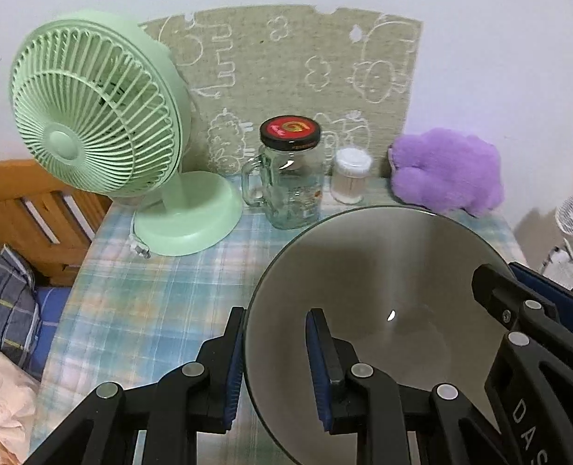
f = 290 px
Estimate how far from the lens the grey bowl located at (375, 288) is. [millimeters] 149
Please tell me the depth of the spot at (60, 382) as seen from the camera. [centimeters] 23.1
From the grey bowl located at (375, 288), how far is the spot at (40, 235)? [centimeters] 84.1
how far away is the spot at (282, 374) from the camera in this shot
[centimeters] 10.6
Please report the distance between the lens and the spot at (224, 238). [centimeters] 38.8
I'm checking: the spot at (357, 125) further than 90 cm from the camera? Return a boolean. False
